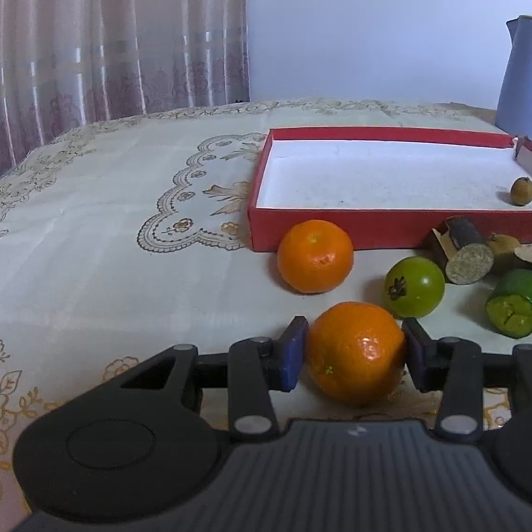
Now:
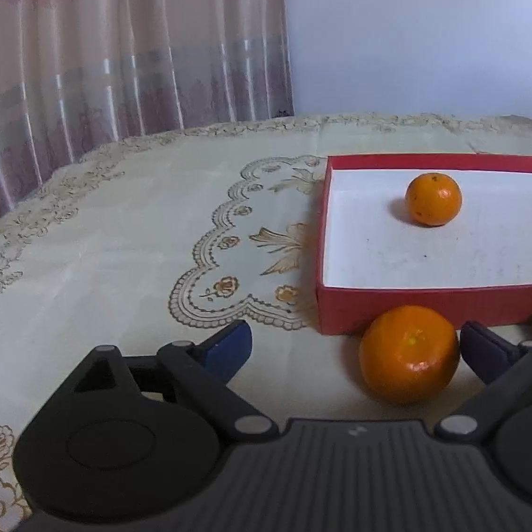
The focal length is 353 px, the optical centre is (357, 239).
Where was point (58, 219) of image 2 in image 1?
[38, 188]
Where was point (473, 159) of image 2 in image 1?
[395, 132]
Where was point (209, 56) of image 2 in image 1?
[172, 46]
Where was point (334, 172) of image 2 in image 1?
[274, 142]
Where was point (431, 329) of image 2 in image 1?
[330, 232]
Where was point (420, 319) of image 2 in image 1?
[321, 226]
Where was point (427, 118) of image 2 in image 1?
[367, 103]
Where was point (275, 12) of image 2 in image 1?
[236, 5]
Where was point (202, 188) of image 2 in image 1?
[164, 159]
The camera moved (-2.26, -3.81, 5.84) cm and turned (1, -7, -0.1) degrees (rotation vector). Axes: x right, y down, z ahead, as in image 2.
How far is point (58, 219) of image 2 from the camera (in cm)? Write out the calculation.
Match in image 1: (38, 188)
Lens distortion: too large to triangulate
Depth by eye ≈ 30.1 cm
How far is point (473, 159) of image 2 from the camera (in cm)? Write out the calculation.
Match in image 1: (395, 132)
Lens distortion: too large to triangulate
Depth by eye ≈ 32.6 cm
